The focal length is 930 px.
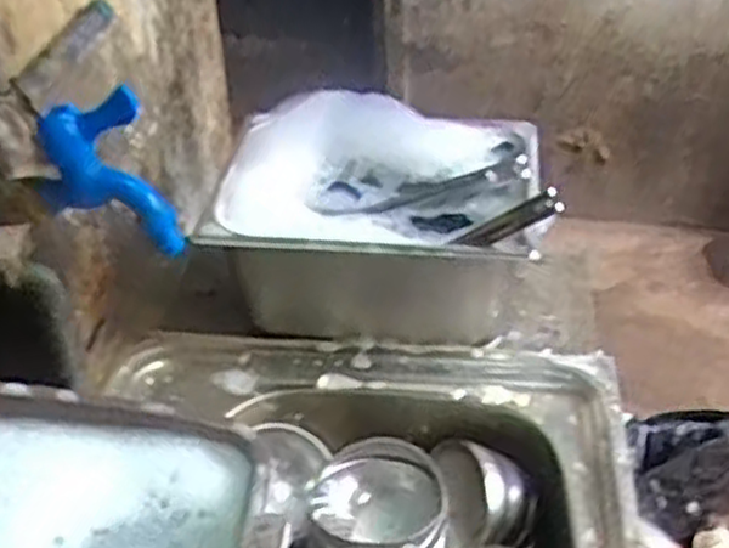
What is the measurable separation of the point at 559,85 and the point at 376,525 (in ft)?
5.377

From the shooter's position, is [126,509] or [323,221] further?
[323,221]

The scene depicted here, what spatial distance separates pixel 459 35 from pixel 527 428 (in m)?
1.373

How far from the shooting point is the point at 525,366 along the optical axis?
893mm

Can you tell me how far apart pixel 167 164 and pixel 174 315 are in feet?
0.613

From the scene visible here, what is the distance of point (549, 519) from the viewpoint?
876 mm

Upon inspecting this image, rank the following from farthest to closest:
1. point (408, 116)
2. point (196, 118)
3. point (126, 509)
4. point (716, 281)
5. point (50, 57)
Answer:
point (716, 281) → point (196, 118) → point (408, 116) → point (50, 57) → point (126, 509)

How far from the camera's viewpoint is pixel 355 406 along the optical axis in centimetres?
88.4

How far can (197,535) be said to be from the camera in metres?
0.546

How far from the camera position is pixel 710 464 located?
3.827 ft

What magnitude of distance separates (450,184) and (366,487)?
1.069 feet

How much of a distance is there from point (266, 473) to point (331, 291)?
0.341 meters

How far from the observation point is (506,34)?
2019 mm

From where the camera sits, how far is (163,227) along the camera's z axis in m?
0.557

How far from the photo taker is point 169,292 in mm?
1026

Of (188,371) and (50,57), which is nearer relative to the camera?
(50,57)

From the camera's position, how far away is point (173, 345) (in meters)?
0.914

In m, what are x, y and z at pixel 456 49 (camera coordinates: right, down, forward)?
(0.201, -0.491, 2.079)

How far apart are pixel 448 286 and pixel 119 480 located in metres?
0.386

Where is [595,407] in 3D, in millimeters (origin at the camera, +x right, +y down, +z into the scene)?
(211, 122, 840)

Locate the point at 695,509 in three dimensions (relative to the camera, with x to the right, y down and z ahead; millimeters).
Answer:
(427, 304, 1182)

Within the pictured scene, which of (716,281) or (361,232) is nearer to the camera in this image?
(361,232)

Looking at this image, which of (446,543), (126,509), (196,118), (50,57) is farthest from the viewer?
(196,118)
